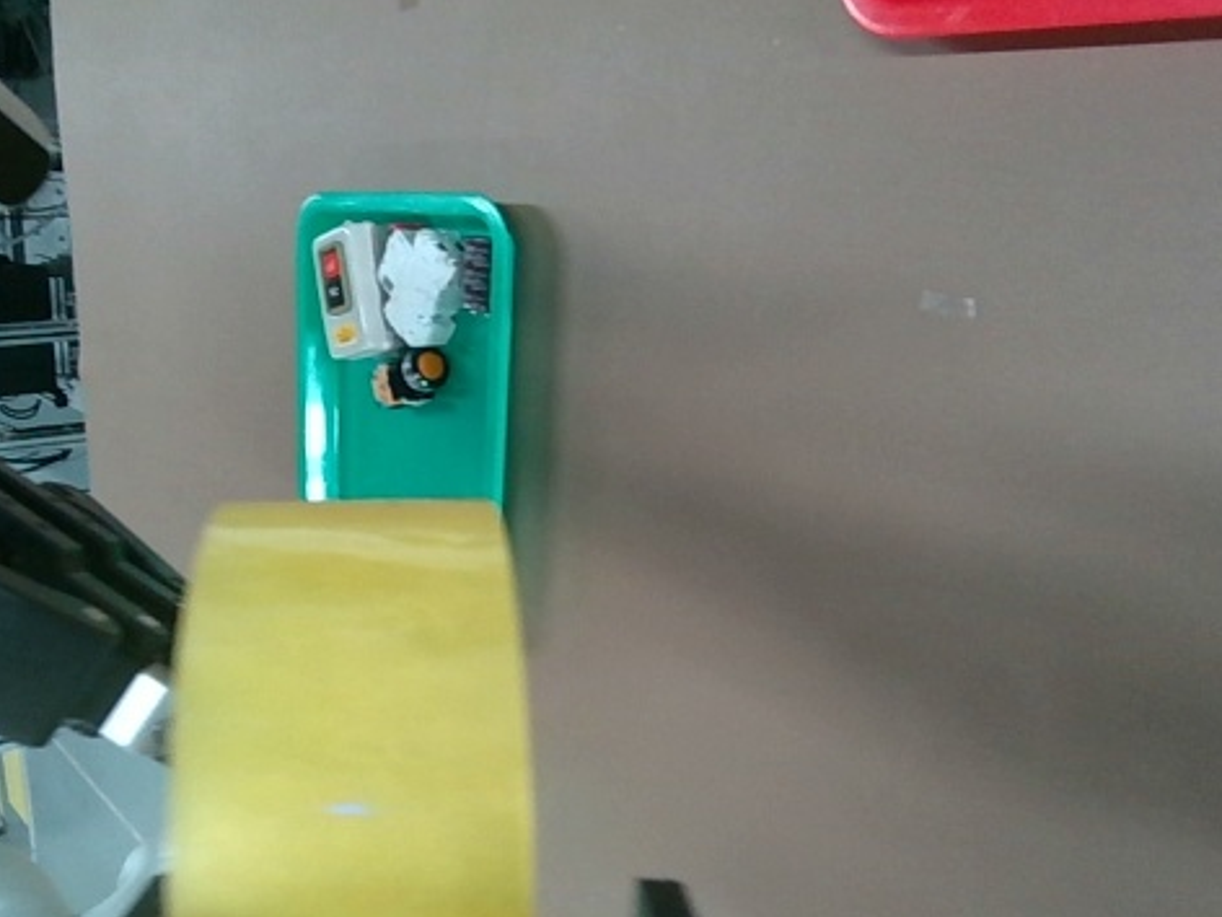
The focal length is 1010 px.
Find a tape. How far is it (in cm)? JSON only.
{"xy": [350, 801], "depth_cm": 12.8}
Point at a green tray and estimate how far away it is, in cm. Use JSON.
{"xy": [444, 449], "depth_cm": 80.0}
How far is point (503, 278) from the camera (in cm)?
69.7
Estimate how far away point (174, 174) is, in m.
1.065
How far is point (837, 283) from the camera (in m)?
0.541
